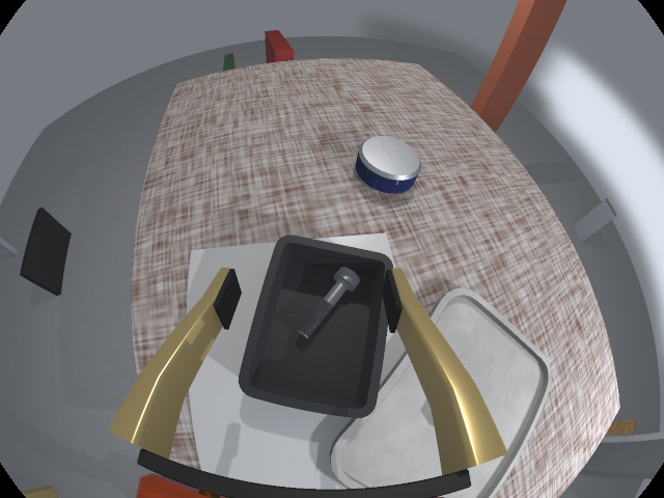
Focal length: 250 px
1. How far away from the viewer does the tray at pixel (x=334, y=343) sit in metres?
About 0.212 meters
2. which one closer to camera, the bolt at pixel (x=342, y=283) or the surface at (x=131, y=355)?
The bolt at pixel (x=342, y=283)
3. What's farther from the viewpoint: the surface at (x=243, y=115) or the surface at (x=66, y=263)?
The surface at (x=66, y=263)
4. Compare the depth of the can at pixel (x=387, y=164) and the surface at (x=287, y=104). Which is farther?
The surface at (x=287, y=104)
